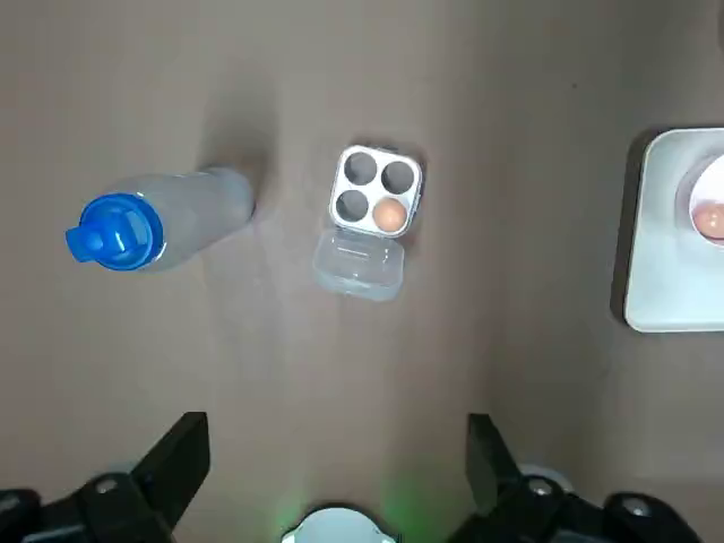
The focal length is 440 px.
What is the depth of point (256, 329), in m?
0.636
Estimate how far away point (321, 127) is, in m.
0.556
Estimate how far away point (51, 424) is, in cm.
69.1
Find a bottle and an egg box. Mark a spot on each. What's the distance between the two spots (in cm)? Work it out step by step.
Bottle: at (152, 221), depth ≈ 35.8 cm
Egg box: at (373, 175), depth ≈ 55.8 cm
Difference across the image ≈ 20.4 cm
Depth difference = 55.8 - 35.8 = 20.0 cm
Total distance = √(difference across the image² + depth difference²) = √(20.4² + 20.0²) = 28.6 cm
